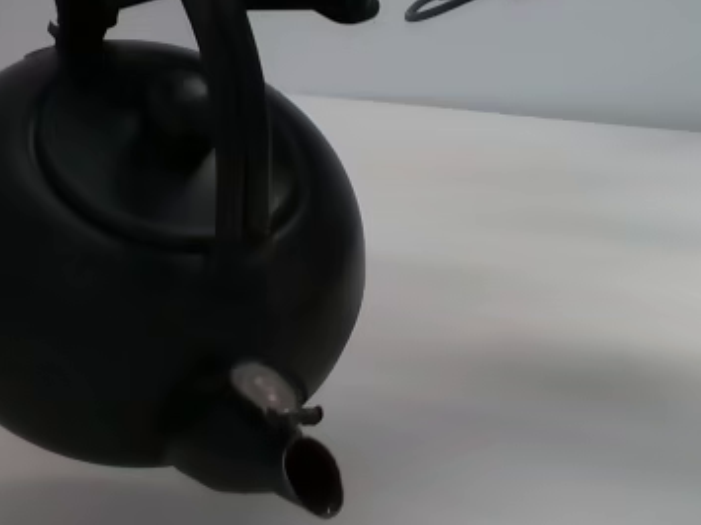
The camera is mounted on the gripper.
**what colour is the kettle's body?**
black

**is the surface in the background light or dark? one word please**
light

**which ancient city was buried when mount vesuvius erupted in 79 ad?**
the roman city of pompeii was buried by the eruption.

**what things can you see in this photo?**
there's a kettle with a handle, lid and spout in front of a plain pale background, plus part of a thin dark loop at the top edge.

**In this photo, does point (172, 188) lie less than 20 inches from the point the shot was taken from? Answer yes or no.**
Yes

